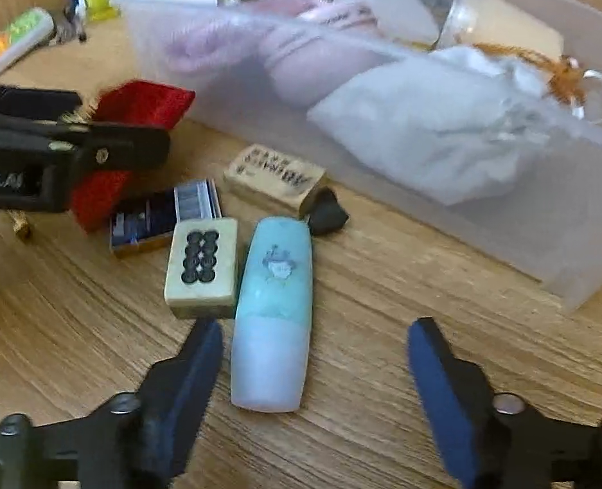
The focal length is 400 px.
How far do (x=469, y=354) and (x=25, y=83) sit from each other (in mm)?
373

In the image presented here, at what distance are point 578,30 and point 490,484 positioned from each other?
240 millimetres

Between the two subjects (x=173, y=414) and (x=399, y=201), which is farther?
(x=399, y=201)

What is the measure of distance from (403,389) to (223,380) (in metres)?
0.060

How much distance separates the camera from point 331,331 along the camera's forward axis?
0.444 ft

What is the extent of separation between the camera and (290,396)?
114 millimetres

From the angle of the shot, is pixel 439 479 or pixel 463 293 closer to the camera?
pixel 439 479

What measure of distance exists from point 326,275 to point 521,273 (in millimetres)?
80

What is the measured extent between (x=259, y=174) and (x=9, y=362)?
13.6 cm

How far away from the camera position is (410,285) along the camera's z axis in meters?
0.145

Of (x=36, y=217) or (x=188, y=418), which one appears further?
(x=36, y=217)

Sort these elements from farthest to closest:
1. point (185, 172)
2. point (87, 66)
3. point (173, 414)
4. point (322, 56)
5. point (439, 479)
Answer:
1. point (87, 66)
2. point (185, 172)
3. point (322, 56)
4. point (439, 479)
5. point (173, 414)

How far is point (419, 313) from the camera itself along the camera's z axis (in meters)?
0.138

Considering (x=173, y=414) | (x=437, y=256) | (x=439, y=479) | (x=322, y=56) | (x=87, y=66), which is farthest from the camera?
(x=87, y=66)

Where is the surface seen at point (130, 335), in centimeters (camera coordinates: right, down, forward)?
(-6.3, 3.4, 13.5)

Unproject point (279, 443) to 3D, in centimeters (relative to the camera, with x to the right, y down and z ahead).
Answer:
(-0.7, 6.2, 11.3)

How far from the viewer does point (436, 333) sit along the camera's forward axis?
0.338 feet

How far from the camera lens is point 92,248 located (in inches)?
6.27

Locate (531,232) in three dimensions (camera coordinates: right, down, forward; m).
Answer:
(0.082, -0.004, 0.125)

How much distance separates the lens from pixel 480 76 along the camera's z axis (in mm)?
97

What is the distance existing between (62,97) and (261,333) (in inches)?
7.09

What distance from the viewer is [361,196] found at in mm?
171

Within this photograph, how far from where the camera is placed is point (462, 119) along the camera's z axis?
111 mm
